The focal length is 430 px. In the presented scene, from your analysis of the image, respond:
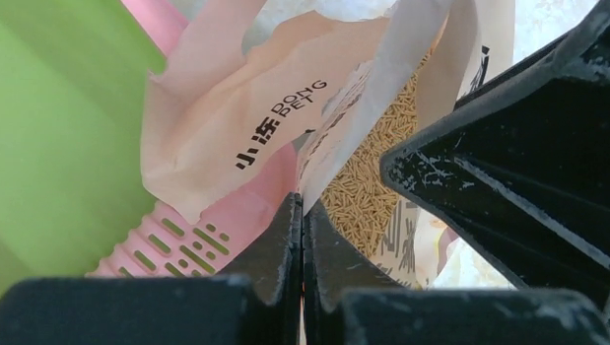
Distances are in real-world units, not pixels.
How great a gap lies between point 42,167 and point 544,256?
0.34m

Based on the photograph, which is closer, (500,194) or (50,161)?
(500,194)

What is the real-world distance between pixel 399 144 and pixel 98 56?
305mm

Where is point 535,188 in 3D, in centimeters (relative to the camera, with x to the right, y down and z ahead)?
(5.6, 0.4, 10.2)

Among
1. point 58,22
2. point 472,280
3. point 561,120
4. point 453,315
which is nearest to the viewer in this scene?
point 453,315

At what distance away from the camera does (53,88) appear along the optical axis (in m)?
0.33

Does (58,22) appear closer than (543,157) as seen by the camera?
No

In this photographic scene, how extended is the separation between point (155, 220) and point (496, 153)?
0.21m

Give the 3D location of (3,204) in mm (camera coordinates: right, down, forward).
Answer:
(-225, 24, 315)

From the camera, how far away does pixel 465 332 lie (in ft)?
0.11

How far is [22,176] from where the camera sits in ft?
1.05

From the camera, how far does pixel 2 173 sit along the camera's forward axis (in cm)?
31.8

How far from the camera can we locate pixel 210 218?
0.26m

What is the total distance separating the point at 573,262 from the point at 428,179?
0.138 ft

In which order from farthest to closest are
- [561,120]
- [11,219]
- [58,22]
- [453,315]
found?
[58,22] > [11,219] > [561,120] > [453,315]

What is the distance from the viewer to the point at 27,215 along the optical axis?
0.32m

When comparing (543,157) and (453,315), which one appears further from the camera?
(543,157)

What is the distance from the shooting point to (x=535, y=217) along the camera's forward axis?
103 mm

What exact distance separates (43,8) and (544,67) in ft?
1.26

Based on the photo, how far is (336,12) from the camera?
15.73 inches

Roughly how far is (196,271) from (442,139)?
0.593 feet

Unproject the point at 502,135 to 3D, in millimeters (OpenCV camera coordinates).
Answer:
(47, -9, 102)

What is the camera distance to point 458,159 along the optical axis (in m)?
0.12
